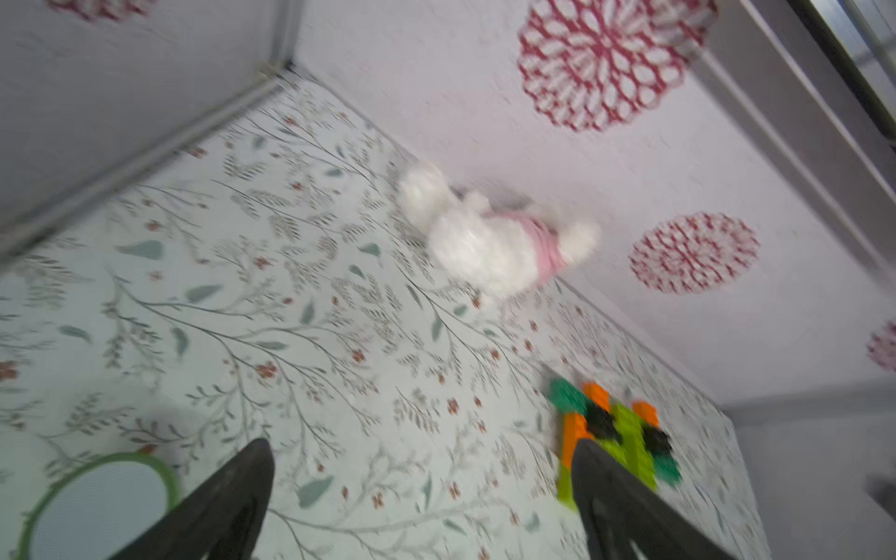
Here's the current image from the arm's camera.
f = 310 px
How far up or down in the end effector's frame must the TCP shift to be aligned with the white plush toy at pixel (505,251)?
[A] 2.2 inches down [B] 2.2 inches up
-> [A] 2.2 inches down
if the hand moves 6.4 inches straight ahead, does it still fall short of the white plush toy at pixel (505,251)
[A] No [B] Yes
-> [B] Yes
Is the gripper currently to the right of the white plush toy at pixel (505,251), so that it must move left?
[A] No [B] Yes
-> [A] No
